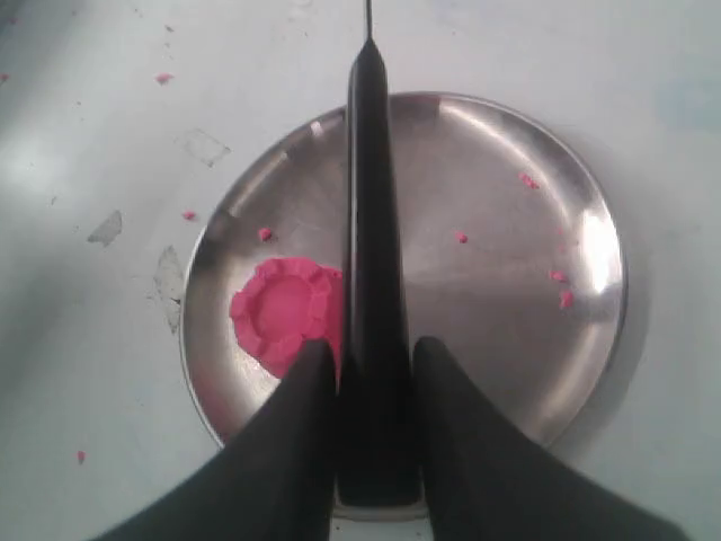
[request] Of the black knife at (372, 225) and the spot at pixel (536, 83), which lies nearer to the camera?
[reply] the black knife at (372, 225)
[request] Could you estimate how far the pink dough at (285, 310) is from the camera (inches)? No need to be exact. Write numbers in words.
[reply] twelve inches
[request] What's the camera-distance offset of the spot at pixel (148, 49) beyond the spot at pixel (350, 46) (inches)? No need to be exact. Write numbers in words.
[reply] three inches
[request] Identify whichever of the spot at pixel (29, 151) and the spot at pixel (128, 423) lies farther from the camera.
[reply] the spot at pixel (29, 151)
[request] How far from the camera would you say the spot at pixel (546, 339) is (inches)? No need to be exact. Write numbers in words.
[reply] twelve inches
